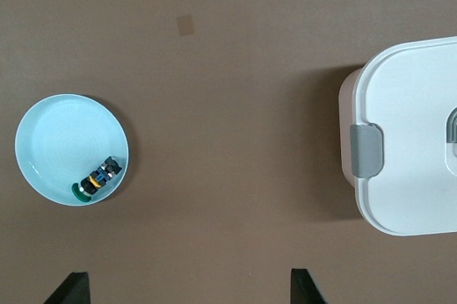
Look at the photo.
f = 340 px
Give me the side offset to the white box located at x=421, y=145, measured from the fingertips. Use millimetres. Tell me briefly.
Best guess: 259 mm to the right.
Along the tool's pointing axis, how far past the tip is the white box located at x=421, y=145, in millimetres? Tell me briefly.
It's 247 mm.
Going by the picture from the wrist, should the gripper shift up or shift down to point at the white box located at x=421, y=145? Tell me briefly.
Shift up, then it points at the white box located at x=421, y=145.
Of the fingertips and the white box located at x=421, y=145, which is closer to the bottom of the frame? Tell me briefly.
The fingertips are nearer the bottom of the frame than the white box located at x=421, y=145.
